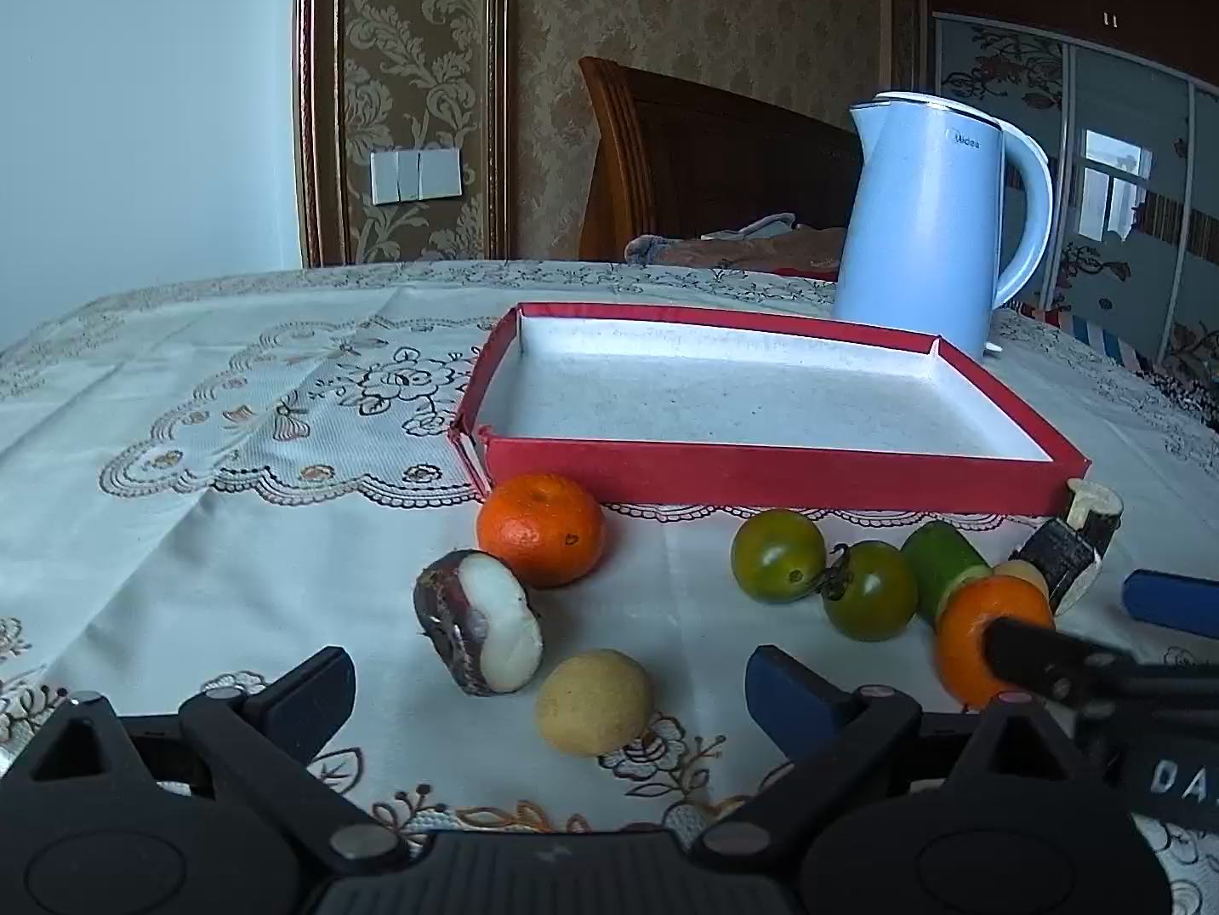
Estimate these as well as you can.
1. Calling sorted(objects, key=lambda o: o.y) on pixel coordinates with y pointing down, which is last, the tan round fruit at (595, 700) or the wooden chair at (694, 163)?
the tan round fruit
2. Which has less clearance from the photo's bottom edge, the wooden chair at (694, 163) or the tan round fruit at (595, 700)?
the tan round fruit
